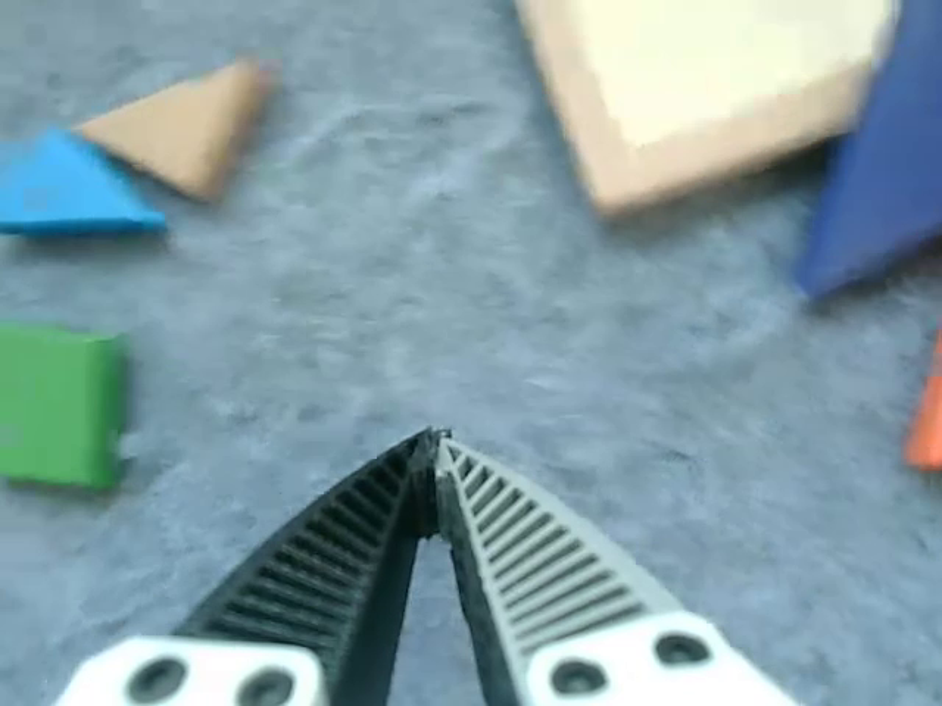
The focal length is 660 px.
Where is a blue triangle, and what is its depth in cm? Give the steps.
Position in the image: (61, 187)
Edges: (83, 141), (83, 233)
Size in the image = 233 - 141 = 92 px
Real size ~ 2.1 cm
Depth = focal length * real size / size in the image = 660 * 2.1 / 92 = 15.1 cm
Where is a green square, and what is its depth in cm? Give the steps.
Position in the image: (61, 375)
Edges: (58, 483), (63, 332)
Size in the image = sqrt((63 - 58)**2 + (483 - 332)**2) = 151 px
Real size ~ 3.4 cm
Depth = focal length * real size / size in the image = 660 * 3.4 / 151 = 14.9 cm
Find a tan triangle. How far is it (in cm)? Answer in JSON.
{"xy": [181, 133], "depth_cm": 14.6}
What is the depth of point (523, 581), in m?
0.087
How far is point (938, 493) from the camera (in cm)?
12.2
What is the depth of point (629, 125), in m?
0.134
